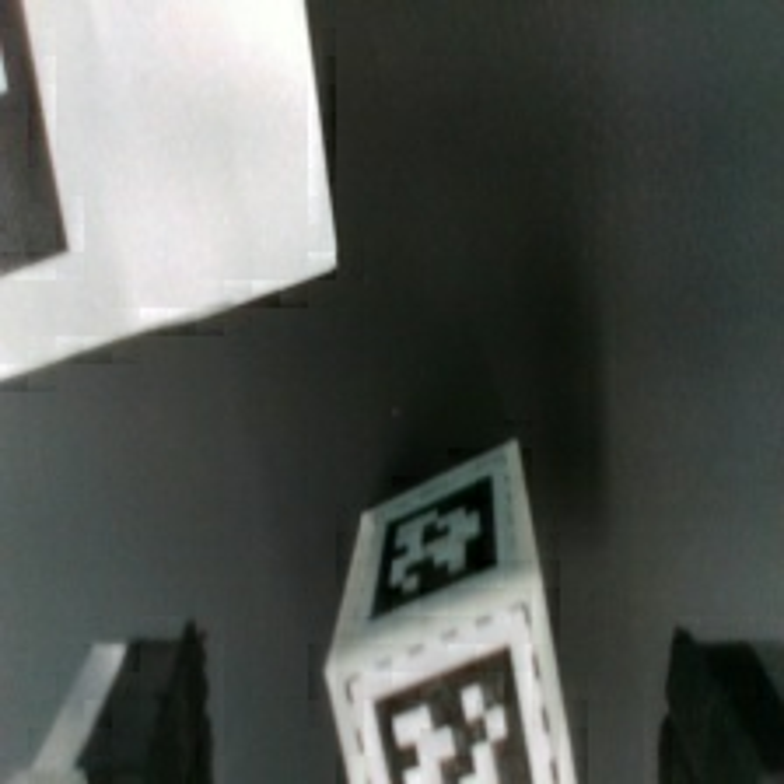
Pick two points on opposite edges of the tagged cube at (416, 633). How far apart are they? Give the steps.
Real size ≈ 3.0 cm
Edges: (332, 648), (543, 612)
Apparent size = sqrt((543 - 332)^2 + (648 - 612)^2) = 214 px
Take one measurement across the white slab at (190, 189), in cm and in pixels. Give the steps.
Real size ≈ 5.0 cm
Edges: (61, 189), (327, 189)
Apparent size = 327 - 61 = 266 px
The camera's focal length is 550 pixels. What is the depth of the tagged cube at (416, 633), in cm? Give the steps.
Depth = focal length * real size / apparent size = 550 * 3.0 / 214 = 7.7 cm
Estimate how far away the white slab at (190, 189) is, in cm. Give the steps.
Depth = focal length * real size / apparent size = 550 * 5.0 / 266 = 10.3 cm
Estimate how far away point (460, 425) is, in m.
0.103
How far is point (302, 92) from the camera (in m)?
0.097
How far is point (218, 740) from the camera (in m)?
0.119
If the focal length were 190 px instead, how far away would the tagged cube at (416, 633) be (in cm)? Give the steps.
Depth = focal length * real size / apparent size = 190 * 3.0 / 214 = 2.7 cm
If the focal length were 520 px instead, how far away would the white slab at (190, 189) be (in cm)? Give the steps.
Depth = focal length * real size / apparent size = 520 * 5.0 / 266 = 9.8 cm
